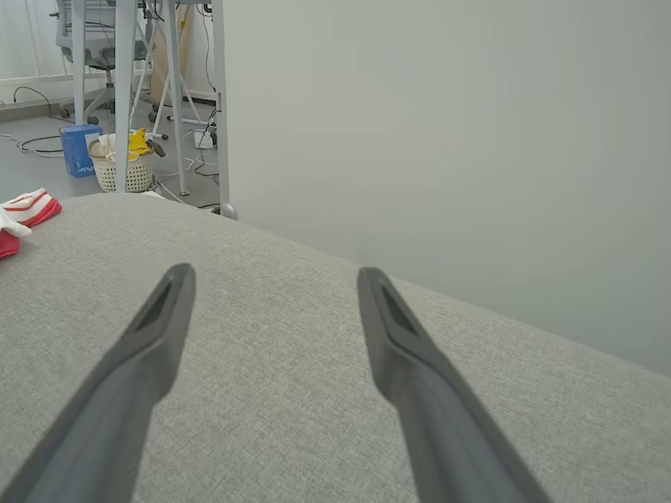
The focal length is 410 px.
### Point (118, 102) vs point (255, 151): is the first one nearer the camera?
nope

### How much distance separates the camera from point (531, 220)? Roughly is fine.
20 inches

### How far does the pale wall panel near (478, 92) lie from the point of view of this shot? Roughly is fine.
19 inches

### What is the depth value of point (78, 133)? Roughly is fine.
59 inches

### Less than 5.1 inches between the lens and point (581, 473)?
nope

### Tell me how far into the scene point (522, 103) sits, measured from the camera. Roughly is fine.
19 inches

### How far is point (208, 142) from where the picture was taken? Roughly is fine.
82 inches

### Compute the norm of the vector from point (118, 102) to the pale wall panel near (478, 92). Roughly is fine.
39 inches

